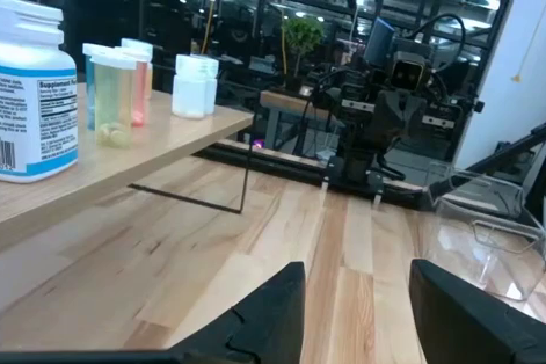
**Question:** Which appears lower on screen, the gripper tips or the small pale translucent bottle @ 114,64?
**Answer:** the gripper tips

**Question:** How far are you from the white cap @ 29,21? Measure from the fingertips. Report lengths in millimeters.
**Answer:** 187

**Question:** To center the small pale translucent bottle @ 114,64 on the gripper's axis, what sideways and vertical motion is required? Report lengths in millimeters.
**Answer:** left by 165 and up by 65

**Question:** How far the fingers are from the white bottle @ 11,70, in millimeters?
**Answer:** 178

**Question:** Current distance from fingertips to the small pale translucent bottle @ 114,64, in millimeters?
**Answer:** 267

